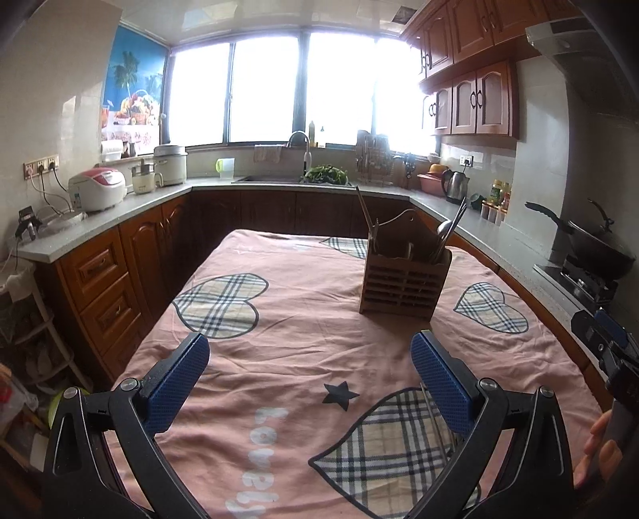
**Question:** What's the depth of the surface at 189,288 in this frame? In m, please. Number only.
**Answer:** 0.468

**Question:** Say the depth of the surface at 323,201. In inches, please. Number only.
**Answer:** 57.9

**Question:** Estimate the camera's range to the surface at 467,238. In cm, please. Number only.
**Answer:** 78.9

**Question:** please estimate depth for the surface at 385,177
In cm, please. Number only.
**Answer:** 174.0

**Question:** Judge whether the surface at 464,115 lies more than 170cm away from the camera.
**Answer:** no

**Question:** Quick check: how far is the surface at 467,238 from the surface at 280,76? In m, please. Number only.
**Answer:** 2.026

